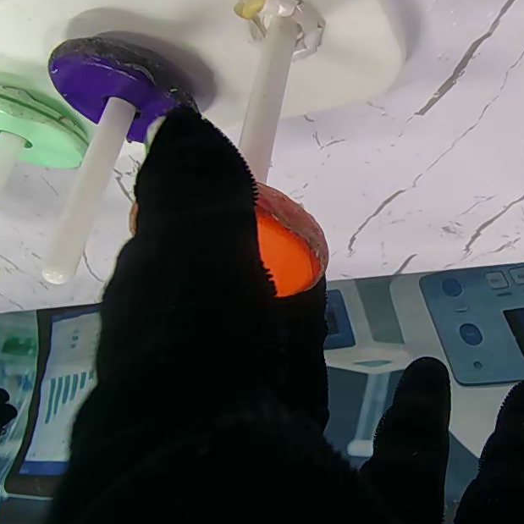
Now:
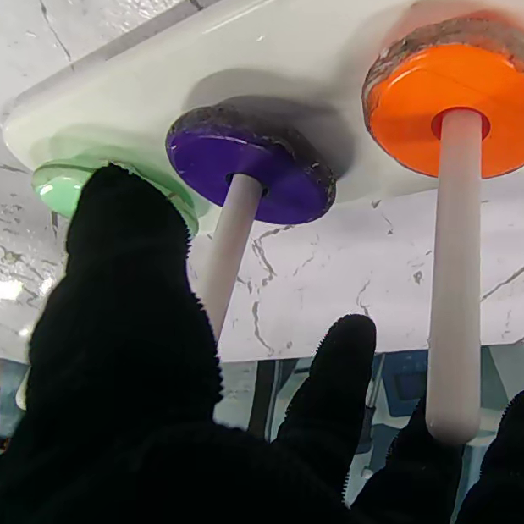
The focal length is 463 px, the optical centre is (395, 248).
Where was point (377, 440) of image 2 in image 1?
hidden
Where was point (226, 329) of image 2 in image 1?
hidden
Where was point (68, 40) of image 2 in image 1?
out of view
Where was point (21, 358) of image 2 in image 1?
out of view
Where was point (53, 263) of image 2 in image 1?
out of view
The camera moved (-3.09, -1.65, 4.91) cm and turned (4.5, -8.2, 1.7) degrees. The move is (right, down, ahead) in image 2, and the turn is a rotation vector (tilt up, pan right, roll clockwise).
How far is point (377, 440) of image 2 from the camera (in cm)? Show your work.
Same point in image 1: hidden, so can't triangulate
Estimated depth: about 55.9 cm
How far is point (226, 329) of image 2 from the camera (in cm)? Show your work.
Same point in image 1: hidden, so can't triangulate
Estimated depth: about 39.9 cm
